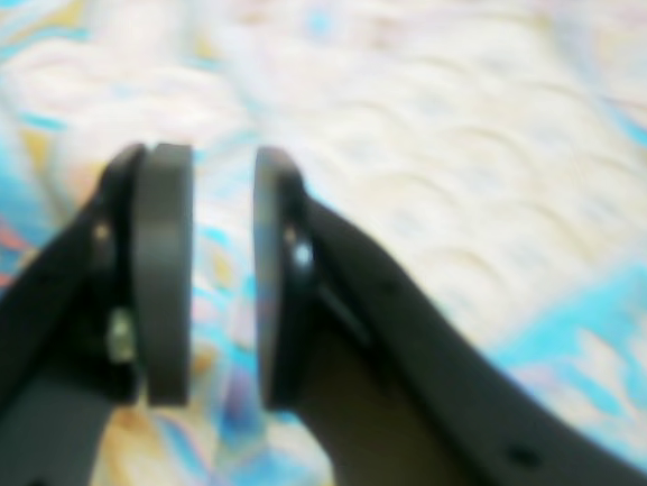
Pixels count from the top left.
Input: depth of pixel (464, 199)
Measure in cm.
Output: 21.3 cm.
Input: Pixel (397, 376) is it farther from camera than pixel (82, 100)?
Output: No.
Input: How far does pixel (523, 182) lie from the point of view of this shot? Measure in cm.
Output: 21.5 cm.
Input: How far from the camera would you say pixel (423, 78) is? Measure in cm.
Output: 21.5 cm.
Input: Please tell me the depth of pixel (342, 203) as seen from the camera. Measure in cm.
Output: 20.8 cm.
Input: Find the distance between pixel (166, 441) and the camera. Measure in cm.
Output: 19.4 cm.
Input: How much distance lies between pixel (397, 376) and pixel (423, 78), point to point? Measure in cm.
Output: 16.2 cm.
